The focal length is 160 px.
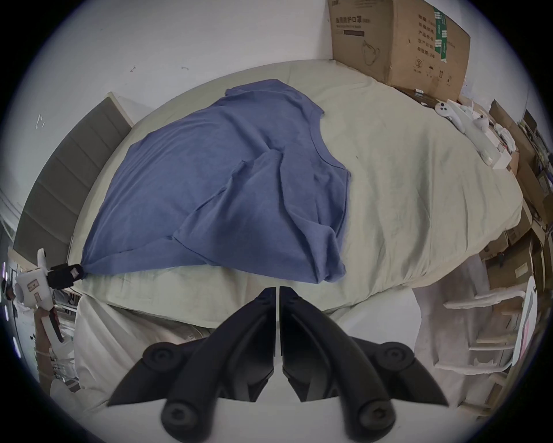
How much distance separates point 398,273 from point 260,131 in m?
0.306

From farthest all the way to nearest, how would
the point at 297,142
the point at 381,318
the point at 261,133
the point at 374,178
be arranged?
the point at 261,133, the point at 297,142, the point at 374,178, the point at 381,318

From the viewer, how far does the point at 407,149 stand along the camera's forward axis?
0.212 meters

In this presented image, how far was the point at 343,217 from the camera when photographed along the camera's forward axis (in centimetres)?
17.7

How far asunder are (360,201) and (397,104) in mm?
400

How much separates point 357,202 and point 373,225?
3.5 cm

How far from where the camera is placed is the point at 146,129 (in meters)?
0.524

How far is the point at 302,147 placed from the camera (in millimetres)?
239

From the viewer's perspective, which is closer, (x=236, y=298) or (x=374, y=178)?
(x=236, y=298)

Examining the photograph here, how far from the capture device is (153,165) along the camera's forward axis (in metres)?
0.310

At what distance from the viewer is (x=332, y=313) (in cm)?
14.6

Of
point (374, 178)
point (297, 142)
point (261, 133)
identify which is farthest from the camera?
point (261, 133)

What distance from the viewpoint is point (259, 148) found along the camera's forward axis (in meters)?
0.252

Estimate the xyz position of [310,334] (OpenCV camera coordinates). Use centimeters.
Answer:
(1.5, 4.9, 5.9)

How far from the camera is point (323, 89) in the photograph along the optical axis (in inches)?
13.91

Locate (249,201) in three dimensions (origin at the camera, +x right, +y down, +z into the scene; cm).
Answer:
(-3.4, -2.6, 20.5)

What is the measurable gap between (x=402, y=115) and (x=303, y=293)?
0.453m

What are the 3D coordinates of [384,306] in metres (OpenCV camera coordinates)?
(0.117, 0.091, 0.136)

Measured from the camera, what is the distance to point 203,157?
273 mm

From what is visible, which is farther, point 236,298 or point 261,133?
point 261,133

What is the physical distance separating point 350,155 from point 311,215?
0.126 m

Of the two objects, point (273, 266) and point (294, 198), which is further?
point (294, 198)

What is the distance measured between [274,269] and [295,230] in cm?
4.9
